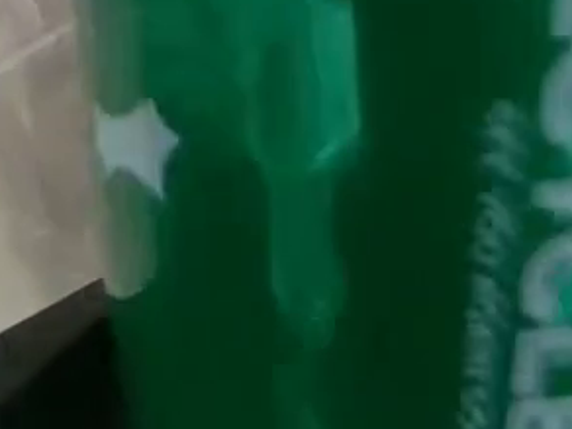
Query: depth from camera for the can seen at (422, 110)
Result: 5.5 centimetres
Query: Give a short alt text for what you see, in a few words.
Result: Blurry close-up of glossy green packaging
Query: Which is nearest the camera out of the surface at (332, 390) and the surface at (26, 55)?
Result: The surface at (332, 390)
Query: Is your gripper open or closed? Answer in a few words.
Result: Can't tell from this view
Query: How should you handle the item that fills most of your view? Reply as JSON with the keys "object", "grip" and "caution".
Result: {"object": "shiny green item with white lettering", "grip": "gentle, even pressure", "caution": "the surface looks glossy and may be slippery, so avoid squeezing hard until you know how firm it is"}
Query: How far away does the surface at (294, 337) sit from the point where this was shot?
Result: 6.2 centimetres
